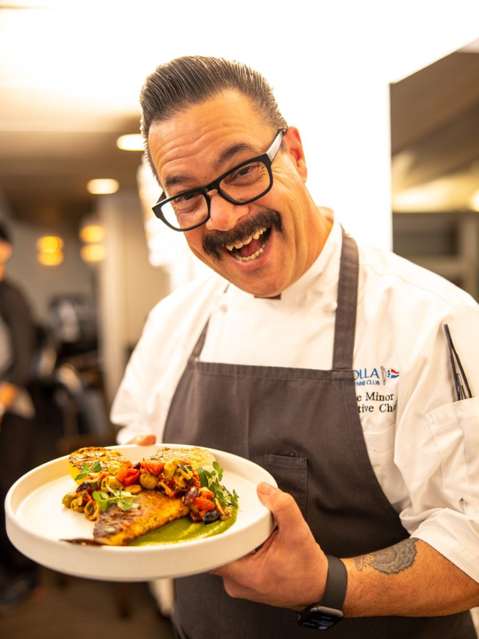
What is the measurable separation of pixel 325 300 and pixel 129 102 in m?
0.47

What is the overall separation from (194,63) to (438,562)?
792mm

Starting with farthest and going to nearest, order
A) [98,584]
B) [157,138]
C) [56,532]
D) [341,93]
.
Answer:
1. [98,584]
2. [341,93]
3. [157,138]
4. [56,532]

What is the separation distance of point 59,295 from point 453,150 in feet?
2.78

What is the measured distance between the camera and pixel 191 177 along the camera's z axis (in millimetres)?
741

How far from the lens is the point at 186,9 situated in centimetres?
80

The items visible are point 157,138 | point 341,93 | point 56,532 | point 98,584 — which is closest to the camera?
point 56,532

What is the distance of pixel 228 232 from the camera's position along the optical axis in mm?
763

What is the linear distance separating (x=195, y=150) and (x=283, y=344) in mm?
351

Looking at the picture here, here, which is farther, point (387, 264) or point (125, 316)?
point (125, 316)

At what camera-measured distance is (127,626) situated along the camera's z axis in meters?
1.00

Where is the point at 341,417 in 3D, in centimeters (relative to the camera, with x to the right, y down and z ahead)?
(16, 15, 80)

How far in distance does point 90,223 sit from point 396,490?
0.73 meters

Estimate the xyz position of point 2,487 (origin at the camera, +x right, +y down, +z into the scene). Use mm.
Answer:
(-411, 292, 880)

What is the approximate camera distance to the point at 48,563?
53 centimetres

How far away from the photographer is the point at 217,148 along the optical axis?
0.72m

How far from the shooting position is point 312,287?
0.88 meters

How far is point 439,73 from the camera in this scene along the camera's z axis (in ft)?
3.14

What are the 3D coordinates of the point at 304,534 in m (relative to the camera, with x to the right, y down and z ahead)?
(0.08, 0.27, 0.64)

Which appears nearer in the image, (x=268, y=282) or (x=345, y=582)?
(x=345, y=582)

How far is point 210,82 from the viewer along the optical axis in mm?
728

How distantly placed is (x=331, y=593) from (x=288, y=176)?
0.61m

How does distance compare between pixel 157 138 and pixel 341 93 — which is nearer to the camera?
pixel 157 138
